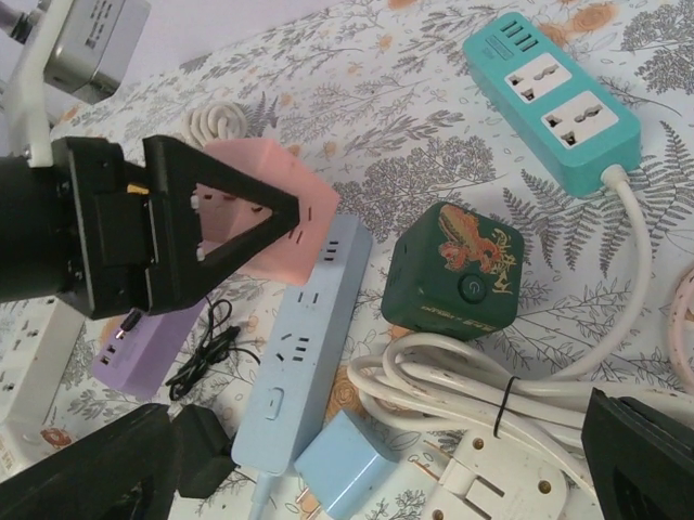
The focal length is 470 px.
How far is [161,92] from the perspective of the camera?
0.640 meters

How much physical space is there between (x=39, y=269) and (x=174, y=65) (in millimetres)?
565

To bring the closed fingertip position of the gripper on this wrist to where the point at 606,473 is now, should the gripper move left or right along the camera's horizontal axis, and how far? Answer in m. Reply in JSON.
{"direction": "right", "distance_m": 0.043}

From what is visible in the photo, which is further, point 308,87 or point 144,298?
point 308,87

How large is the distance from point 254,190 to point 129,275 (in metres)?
0.068

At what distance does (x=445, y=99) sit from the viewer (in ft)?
1.240

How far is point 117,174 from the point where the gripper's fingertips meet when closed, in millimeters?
138

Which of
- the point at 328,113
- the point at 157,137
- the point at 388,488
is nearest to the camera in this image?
the point at 157,137

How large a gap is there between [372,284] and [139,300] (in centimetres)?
17.4

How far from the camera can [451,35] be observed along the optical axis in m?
0.412

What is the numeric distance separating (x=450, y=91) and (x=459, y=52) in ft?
0.148

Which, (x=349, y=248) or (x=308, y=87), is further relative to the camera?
(x=308, y=87)

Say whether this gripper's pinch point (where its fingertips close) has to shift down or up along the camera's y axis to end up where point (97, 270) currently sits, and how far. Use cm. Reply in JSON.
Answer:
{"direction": "up", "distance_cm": 3.1}

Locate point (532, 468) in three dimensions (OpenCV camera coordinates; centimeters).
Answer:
(8.8, 9.9, 21.2)

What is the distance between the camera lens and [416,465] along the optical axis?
244 mm

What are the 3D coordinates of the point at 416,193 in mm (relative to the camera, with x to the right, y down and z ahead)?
(53, -50, 346)

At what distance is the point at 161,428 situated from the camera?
9.2cm

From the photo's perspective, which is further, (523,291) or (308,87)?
(308,87)

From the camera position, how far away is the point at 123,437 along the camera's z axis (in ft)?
0.263

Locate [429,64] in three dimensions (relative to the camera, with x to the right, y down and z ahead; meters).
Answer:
(0.074, -0.173, 0.407)

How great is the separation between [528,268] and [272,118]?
1.038 feet

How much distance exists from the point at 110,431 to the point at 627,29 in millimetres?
395

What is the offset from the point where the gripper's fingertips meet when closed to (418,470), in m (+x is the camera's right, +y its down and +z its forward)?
(0.030, 0.082, 0.159)

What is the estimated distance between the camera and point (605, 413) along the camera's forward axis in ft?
0.285

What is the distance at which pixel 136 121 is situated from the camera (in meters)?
0.634

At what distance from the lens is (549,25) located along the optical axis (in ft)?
1.183

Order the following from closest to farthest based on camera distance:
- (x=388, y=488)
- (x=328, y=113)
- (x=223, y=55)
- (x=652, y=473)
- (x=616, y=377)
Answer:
(x=652, y=473) < (x=616, y=377) < (x=388, y=488) < (x=328, y=113) < (x=223, y=55)
